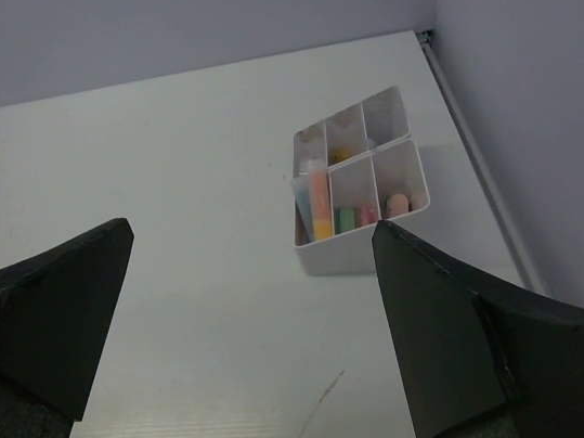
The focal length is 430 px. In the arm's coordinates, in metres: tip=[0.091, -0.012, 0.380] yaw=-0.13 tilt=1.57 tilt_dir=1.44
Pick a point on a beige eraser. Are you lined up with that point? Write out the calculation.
Beige eraser: pixel (398, 204)
Spot straight below the gripper: (342, 424)
Gap right in the image ≈ 0.095 m
Gap up in the image ≈ 0.216 m
Image right, in the arm's axes = (cos(yaw), sin(yaw)) = (cos(-0.13), sin(-0.13)) = (0.992, -0.130)
Image up, in the arm's axes = (-sin(yaw), cos(yaw)) = (0.130, 0.992)
Move = gap right × image right + gap up × image up = 0.095 × (0.992, -0.130) + 0.216 × (0.130, 0.992) = (0.122, 0.202) m
Target = tip + move = (0.091, -0.012) + (0.122, 0.202) = (0.213, 0.190) m
Distance to move = √(0.122² + 0.202²) = 0.236 m
Lined up (within 0.02 m)? 0.236 ≥ 0.02, so no
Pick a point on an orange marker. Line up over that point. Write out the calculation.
Orange marker: pixel (319, 194)
Spot straight below the gripper: (342, 424)
Gap right in the image ≈ 0.004 m
Gap up in the image ≈ 0.232 m
Image right, in the arm's axes = (cos(yaw), sin(yaw)) = (cos(-0.13), sin(-0.13)) = (0.992, -0.130)
Image up, in the arm's axes = (-sin(yaw), cos(yaw)) = (0.130, 0.992)
Move = gap right × image right + gap up × image up = 0.004 × (0.992, -0.130) + 0.232 × (0.130, 0.992) = (0.034, 0.230) m
Target = tip + move = (0.091, -0.012) + (0.034, 0.230) = (0.125, 0.218) m
Distance to move = √(0.034² + 0.230²) = 0.232 m
Lined up already (within 0.02 m)? 0.232 ≥ 0.02, so no
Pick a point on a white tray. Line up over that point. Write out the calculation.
White tray: pixel (344, 254)
Spot straight below the gripper: (342, 424)
Gap right in the image ≈ 0.024 m
Gap up in the image ≈ 0.163 m
Image right, in the arm's axes = (cos(yaw), sin(yaw)) = (cos(-0.13), sin(-0.13)) = (0.992, -0.130)
Image up, in the arm's axes = (-sin(yaw), cos(yaw)) = (0.130, 0.992)
Move = gap right × image right + gap up × image up = 0.024 × (0.992, -0.130) + 0.163 × (0.130, 0.992) = (0.045, 0.159) m
Target = tip + move = (0.091, -0.012) + (0.045, 0.159) = (0.136, 0.147) m
Distance to move = √(0.045² + 0.159²) = 0.165 m
Lined up already (within 0.02 m)? 0.165 ≥ 0.02, so no
